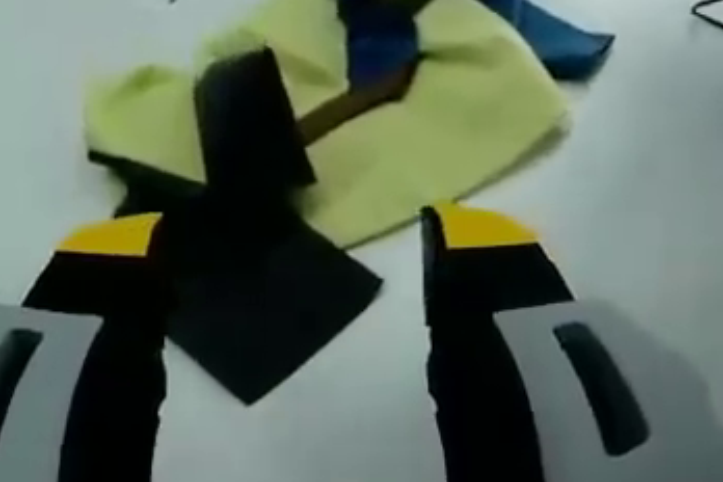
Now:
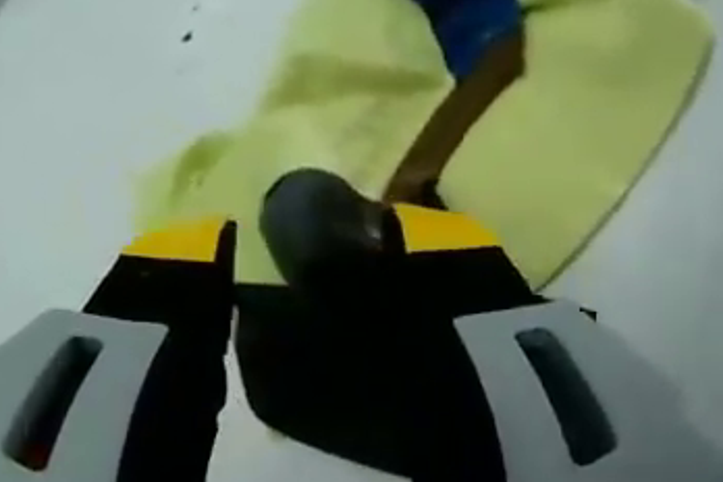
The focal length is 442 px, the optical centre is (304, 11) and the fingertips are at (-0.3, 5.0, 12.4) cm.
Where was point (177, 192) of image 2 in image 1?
[119, 97]
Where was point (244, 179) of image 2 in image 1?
[174, 102]
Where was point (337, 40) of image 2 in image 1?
[277, 30]
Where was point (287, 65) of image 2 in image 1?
[235, 35]
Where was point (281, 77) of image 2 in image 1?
[227, 42]
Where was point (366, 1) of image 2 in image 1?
[309, 11]
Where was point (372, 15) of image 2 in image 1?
[309, 22]
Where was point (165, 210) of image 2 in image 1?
[105, 107]
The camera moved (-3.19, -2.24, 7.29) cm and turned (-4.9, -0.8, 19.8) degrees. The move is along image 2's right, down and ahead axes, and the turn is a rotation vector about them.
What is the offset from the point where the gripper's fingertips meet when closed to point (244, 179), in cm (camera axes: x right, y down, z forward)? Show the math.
In image 1: (174, 102)
Lens distortion: small
Without the rotation = (174, 102) rotated by (4.9, 0.8, -19.8) degrees = (214, 100)
Shift in y = 100 - 179 = -79 px
Pixels from centre = 100 - 11 = 89 px
Depth = (focal length · move down - pixels from centre · move ahead) / shift = (442 · (-2.24) - 89 · 7.29) / (-79) = (-990.08 - 648.81) / (-79) = -1638.89 / (-79) = 20.7 cm
Right of the camera ≈ -3.0 cm
Down from the camera ≈ 8.4 cm
Offset = (right, down, depth) - fingertips = (-3.0, 8.4, 20.7) - (-0.3, 5.0, 12.4) = (-2.7, 3.4, 8.3) cm
Between the fingers? no
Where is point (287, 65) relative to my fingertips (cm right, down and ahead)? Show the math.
In image 1: (235, 35)
Lens distortion: small
Without the rotation = (235, 35) rotated by (4.9, 0.8, -19.8) degrees = (247, 19)
Shift in y = 19 - 65 = -46 px
Pixels from centre = 19 - 11 = 8 px
Depth = (focal length · move down - pixels from centre · move ahead) / shift = (442 · (-2.24) - 8 · 7.29) / (-46) = (-990.08 - 58.32) / (-46) = -1048.4 / (-46) = 22.8 cm
Right of the camera = (x - centre x) · depth / focal length = (287 - 304) · 22.8 / 442 = -0.9 cm
Down from the camera = (y - centre y) · depth / focal length = (65 - 11) · 22.8 / 442 = 2.8 cm
Offset = (right, down, depth) - fingertips = (-0.9, 2.8, 22.8) - (-0.3, 5.0, 12.4) = (-0.6, -2.2, 10.4) cm
Between the fingers? no
